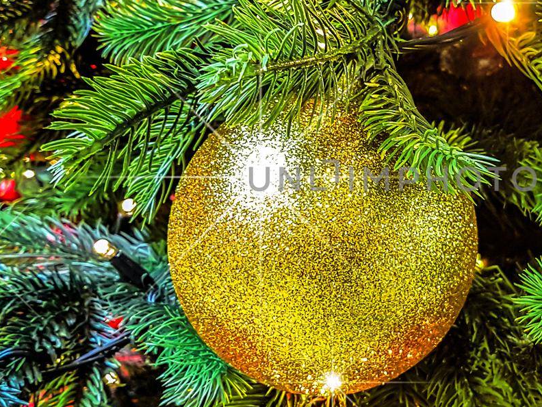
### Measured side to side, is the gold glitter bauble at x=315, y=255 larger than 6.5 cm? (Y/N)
Y

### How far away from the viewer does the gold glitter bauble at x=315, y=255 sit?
approximately 31.2 cm

